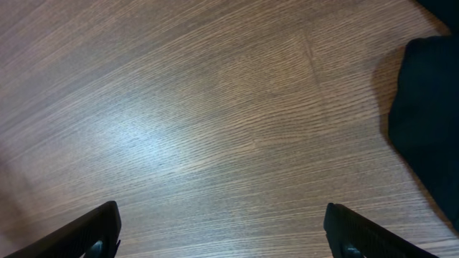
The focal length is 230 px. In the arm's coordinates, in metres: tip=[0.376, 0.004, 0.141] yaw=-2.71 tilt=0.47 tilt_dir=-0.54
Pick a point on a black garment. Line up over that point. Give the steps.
Black garment: at (424, 110)
Going straight down, the gripper lands at: (268, 156)
Gap right in the image ≈ 0.129 m
Gap up in the image ≈ 0.046 m
Image right, in the arm's axes = (cos(yaw), sin(yaw)) = (cos(-2.71), sin(-2.71)) = (-0.908, -0.418)
Image up, in the arm's axes = (-sin(yaw), cos(yaw)) = (0.418, -0.908)
Move = gap right × image right + gap up × image up = 0.129 × (-0.908, -0.418) + 0.046 × (0.418, -0.908) = (-0.098, -0.096) m
Goal = tip + move = (0.376, 0.004) + (-0.098, -0.096) = (0.278, -0.092) m
Length of the move = √((-0.098)² + (-0.096)²) = 0.137 m
Lined up before moving (within 0.02 m)? 0.137 ≥ 0.02, so no
